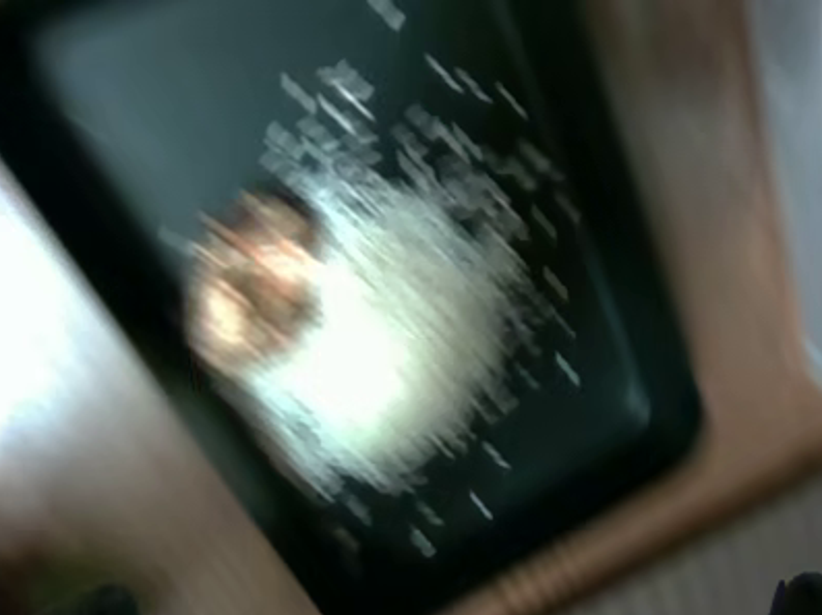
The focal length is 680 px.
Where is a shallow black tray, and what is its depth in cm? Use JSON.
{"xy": [125, 92], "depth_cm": 22.7}
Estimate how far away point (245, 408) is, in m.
0.274
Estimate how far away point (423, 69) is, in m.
0.253
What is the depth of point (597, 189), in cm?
28.0
